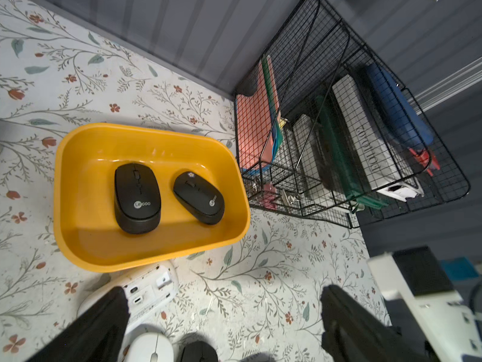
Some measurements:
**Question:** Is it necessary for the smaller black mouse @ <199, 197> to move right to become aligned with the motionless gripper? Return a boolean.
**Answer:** True

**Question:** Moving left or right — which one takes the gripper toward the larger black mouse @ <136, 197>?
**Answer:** Left.

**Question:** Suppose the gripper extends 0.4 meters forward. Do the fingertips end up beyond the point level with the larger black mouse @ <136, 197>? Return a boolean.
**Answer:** True

